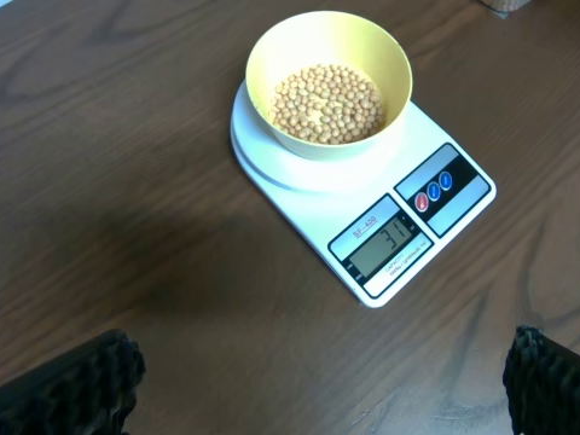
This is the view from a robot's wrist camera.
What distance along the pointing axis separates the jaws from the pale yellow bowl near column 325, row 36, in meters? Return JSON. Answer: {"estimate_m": 0.274}
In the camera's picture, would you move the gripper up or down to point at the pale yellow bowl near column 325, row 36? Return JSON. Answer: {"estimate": "up"}
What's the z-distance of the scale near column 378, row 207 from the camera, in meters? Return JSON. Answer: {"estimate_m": 0.311}
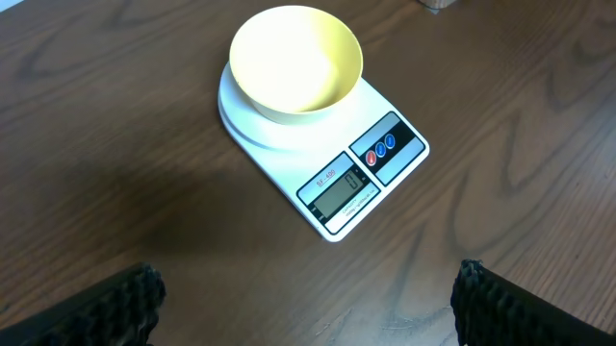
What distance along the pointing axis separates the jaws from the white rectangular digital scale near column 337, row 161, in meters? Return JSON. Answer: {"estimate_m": 0.216}
